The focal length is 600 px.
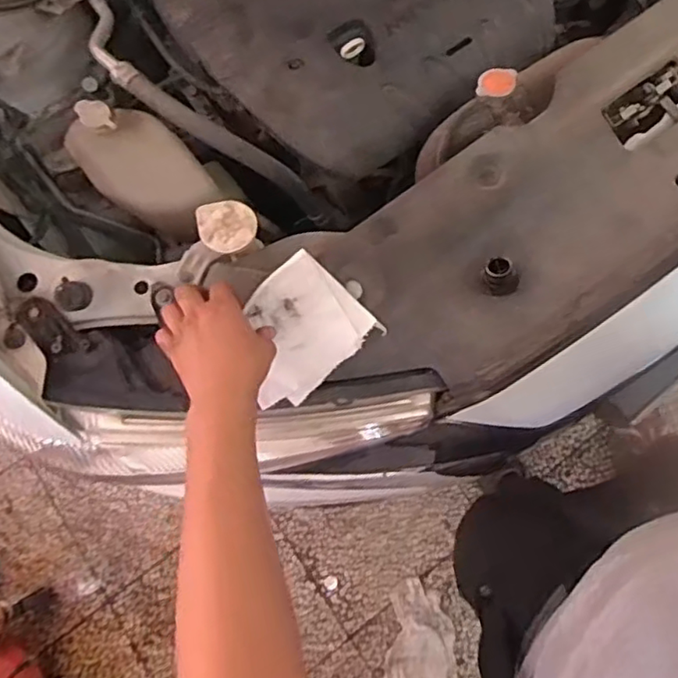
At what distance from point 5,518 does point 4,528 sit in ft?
0.07

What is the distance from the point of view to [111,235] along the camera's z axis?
863 mm

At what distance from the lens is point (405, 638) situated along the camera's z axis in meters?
1.41

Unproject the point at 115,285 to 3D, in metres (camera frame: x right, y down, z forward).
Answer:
(-0.223, -0.062, 0.662)

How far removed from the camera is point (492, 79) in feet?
2.17

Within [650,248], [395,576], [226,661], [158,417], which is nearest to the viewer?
[226,661]

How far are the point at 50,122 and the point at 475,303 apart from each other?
2.053 ft

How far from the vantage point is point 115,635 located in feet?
4.84

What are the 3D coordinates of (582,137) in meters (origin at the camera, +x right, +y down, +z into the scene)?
(0.275, -0.227, 0.612)

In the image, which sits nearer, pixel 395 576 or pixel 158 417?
pixel 158 417

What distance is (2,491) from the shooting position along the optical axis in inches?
60.79

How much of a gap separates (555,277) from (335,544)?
3.302 ft

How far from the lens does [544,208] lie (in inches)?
24.40

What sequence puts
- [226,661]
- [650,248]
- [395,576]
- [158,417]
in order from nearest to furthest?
[226,661], [650,248], [158,417], [395,576]

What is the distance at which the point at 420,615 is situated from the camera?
1.41 meters

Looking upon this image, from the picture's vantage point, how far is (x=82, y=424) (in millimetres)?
641

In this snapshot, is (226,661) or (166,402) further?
(166,402)

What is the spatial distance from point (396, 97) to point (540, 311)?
1.094 feet

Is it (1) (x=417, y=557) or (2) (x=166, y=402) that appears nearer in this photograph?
(2) (x=166, y=402)

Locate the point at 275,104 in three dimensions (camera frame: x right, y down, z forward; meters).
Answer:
(-0.072, -0.282, 0.695)

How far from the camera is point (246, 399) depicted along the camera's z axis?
53.1 cm

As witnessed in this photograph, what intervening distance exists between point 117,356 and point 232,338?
0.17 m

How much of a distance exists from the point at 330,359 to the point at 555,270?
0.26m
